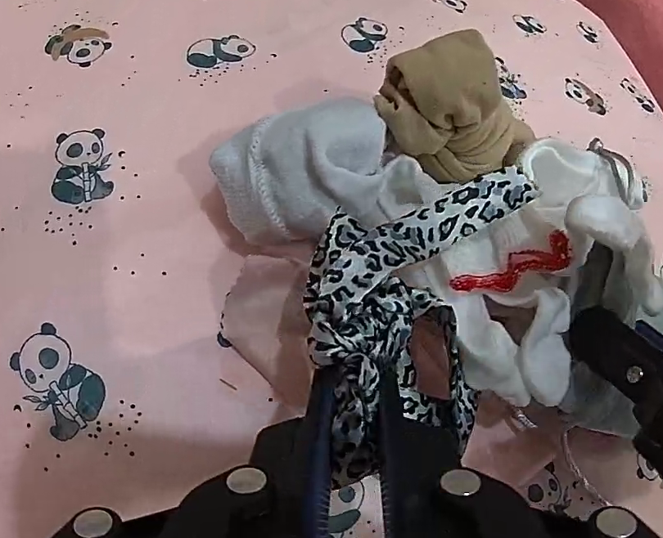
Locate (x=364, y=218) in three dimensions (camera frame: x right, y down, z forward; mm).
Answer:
(10, -15, 146)

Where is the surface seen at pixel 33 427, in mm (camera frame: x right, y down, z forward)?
(-92, 49, 130)

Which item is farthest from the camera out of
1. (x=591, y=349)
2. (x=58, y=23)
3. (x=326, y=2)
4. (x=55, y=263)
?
(x=326, y=2)

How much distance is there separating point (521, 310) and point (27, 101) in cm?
20.6

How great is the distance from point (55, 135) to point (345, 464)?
163 mm

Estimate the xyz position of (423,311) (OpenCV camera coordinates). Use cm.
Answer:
(2.3, 1.1, 12.4)

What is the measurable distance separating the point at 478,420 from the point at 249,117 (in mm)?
149

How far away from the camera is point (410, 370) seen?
0.395 feet

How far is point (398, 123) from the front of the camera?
5.92 inches

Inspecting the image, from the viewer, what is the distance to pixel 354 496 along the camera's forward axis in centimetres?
14.7

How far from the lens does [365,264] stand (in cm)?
12.2

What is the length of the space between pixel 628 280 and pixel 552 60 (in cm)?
22.6

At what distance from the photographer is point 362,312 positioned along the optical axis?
11.7 cm

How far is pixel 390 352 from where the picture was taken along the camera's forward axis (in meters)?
0.117

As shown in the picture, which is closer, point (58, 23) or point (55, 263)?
point (55, 263)

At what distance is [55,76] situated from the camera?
187mm

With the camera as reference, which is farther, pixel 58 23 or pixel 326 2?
pixel 326 2

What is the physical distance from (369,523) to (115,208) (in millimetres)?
137

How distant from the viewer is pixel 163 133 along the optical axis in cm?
18.7

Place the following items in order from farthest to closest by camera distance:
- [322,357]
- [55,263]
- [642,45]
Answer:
[642,45]
[55,263]
[322,357]

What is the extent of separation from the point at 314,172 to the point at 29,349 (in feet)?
0.349

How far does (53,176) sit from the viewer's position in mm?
167

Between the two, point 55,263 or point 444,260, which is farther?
point 55,263
